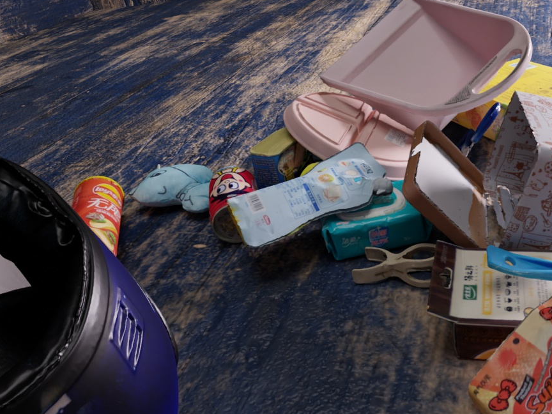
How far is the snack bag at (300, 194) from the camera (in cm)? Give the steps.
Opposite edges: (238, 228), (381, 165)
True size ≈ 18.4 cm
Size in pixels = √((381 - 238)² + (228 - 165)²) = 156 px
Focal length ≈ 590 px
Distance from the camera = focal length × true size / size in pixels = 590 × 18.4 / 156 = 69.6 cm
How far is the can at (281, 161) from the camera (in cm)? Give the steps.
Opposite edges: (257, 187), (308, 151)
True size ≈ 8.9 cm
Size in pixels = √((308 - 257)² + (187 - 151)²) = 62 px
Distance from the camera = focal length × true size / size in pixels = 590 × 8.9 / 62 = 84.7 cm
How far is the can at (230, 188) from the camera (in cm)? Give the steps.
Opposite edges: (239, 166), (219, 239)
True size ≈ 9.9 cm
Size in pixels = √((239 - 219)² + (239 - 166)²) = 76 px
Distance from the camera = focal length × true size / size in pixels = 590 × 9.9 / 76 = 76.9 cm
